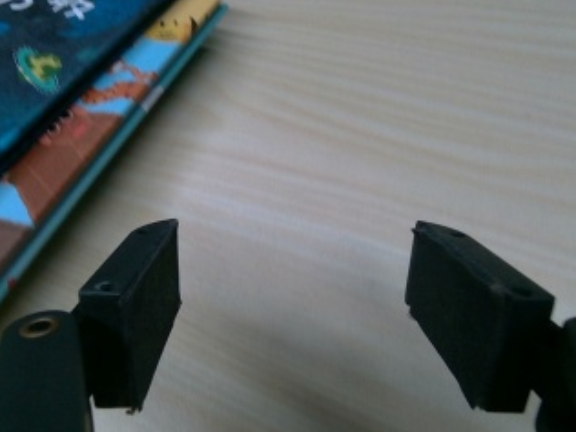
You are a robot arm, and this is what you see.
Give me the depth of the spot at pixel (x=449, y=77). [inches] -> ~7.5 inches.
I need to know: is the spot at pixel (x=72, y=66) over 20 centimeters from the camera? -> No.
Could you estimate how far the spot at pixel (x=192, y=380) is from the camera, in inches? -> ~4.8 inches.
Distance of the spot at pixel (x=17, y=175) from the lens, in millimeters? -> ~124 millimeters.
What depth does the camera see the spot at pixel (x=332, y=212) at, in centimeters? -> ~15.3 centimeters.
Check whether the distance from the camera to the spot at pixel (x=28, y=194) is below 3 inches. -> No.
